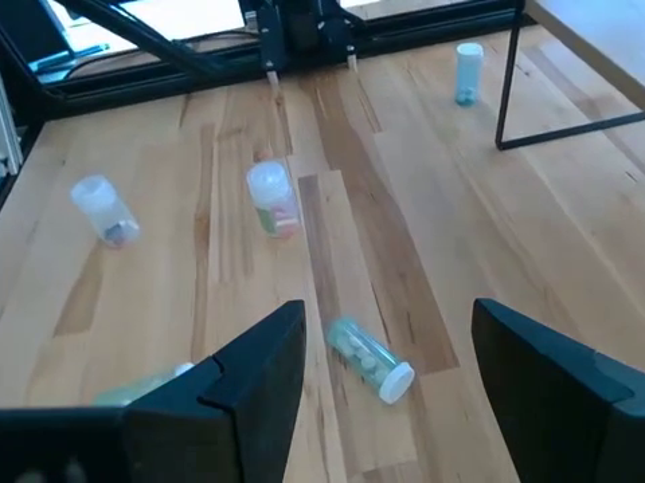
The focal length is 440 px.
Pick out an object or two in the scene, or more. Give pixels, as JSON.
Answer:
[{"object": "fallen clear bottle", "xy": [367, 361]}]

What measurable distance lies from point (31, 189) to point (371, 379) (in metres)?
0.429

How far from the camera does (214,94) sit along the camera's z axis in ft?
1.874

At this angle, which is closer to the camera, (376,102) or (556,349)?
(556,349)

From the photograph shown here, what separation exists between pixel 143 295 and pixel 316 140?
0.771 feet

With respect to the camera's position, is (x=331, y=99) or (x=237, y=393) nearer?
(x=237, y=393)

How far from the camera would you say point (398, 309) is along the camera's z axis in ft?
1.061

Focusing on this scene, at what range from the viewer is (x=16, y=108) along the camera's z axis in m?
0.563

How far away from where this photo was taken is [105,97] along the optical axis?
578 millimetres

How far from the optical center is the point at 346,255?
364mm

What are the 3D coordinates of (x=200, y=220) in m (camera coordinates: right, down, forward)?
(-0.113, -0.020, 0.420)

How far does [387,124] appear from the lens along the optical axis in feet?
1.562

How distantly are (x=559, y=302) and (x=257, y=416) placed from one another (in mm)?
299

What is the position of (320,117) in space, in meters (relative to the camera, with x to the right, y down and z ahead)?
(-0.001, -0.143, 0.503)

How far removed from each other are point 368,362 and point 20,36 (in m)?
0.583

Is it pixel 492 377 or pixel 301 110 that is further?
pixel 301 110

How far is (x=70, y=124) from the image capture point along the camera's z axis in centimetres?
57.5

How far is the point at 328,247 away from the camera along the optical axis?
0.373 meters
